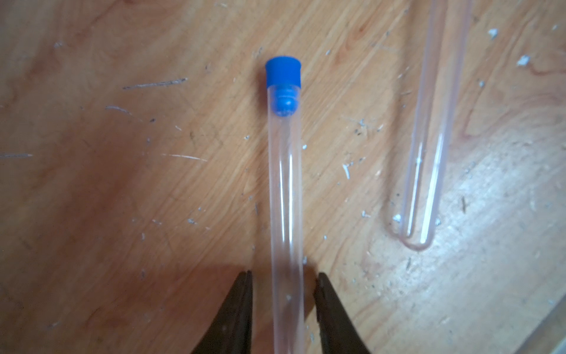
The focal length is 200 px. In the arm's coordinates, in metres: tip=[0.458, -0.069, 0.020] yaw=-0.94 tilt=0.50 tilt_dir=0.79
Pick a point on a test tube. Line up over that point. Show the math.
Test tube: pixel (451, 14)
Spot straight below the gripper: (287, 281)
Error right in the picture ≈ 0.078 m
Error up in the picture ≈ 0.119 m
Picture right, in the arm's axes = (cos(yaw), sin(yaw)) = (cos(-0.94), sin(-0.94)) = (0.590, -0.808)
Picture up, in the arm's axes = (-sin(yaw), cos(yaw)) = (0.808, 0.590)
Move = error right × picture right + error up × picture up = 0.078 × (0.590, -0.808) + 0.119 × (0.808, 0.590) = (0.142, 0.007) m
Target = tip + move = (0.458, -0.069) + (0.142, 0.007) = (0.600, -0.062) m
Distance to move = √(0.142² + 0.007²) = 0.142 m
Lined up already (within 0.02 m)? 0.142 ≥ 0.02, so no
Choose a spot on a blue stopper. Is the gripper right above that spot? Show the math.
Blue stopper: pixel (284, 67)
Spot straight below the gripper: (287, 281)
Error right in the picture ≈ 0.000 m
Error up in the picture ≈ 0.092 m
Picture right, in the arm's axes = (cos(yaw), sin(yaw)) = (cos(-0.94), sin(-0.94)) = (0.590, -0.808)
Picture up, in the arm's axes = (-sin(yaw), cos(yaw)) = (0.808, 0.590)
Move = error right × picture right + error up × picture up = 0.000 × (0.590, -0.808) + 0.092 × (0.808, 0.590) = (0.074, 0.054) m
Target = tip + move = (0.458, -0.069) + (0.074, 0.054) = (0.532, -0.015) m
Distance to move = √(0.074² + 0.054²) = 0.092 m
Lined up (within 0.02 m)? 0.092 ≥ 0.02, so no
